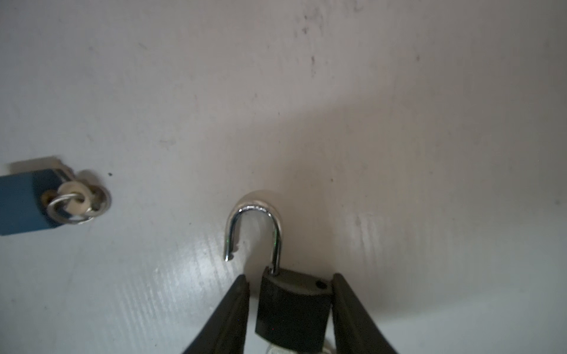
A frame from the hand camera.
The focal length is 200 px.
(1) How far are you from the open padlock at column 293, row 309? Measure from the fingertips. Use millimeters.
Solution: 11 millimeters.
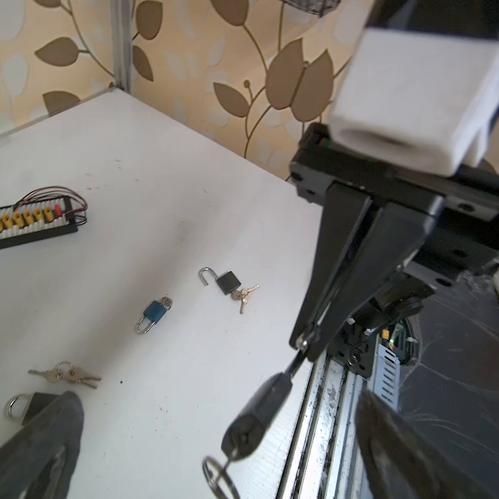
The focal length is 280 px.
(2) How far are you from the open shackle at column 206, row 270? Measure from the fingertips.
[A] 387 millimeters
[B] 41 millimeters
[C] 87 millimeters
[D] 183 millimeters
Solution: [A] 387 millimeters
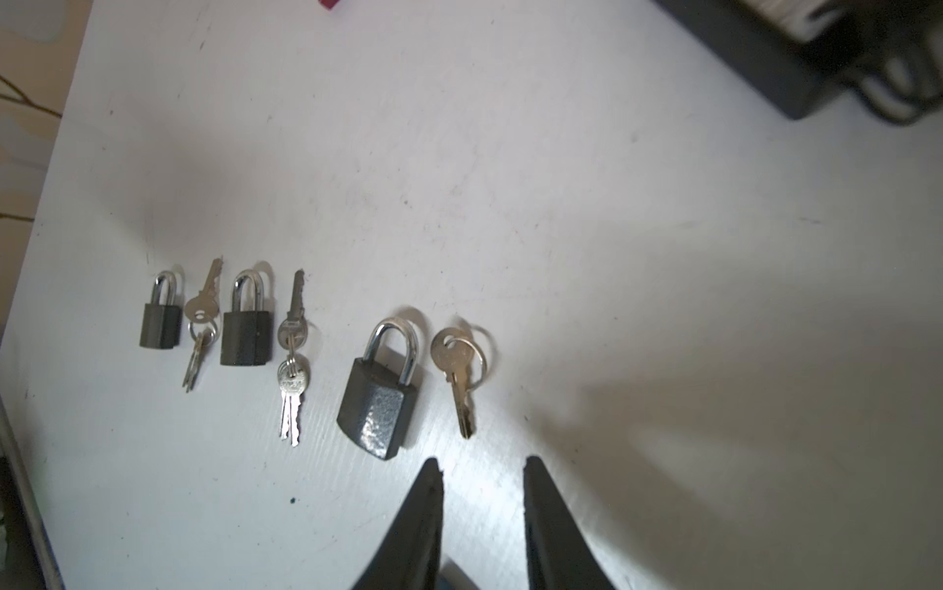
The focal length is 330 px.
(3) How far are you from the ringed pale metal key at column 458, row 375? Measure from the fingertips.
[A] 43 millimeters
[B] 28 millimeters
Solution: [A] 43 millimeters
